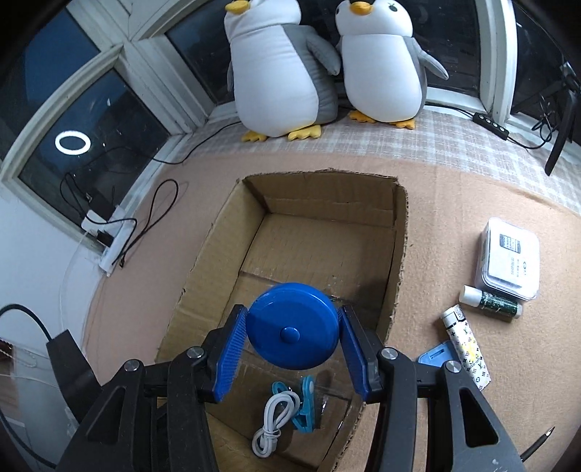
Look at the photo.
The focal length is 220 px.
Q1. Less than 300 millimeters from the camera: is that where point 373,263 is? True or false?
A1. true

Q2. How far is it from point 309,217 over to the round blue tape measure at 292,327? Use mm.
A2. Looks like 158 millimeters.

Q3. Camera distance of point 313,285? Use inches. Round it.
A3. It's about 8 inches away.

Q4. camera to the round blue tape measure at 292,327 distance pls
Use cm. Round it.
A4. About 11 centimeters from the camera.

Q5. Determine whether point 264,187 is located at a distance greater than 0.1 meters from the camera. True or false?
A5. true

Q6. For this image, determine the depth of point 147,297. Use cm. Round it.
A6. Around 29 centimeters.

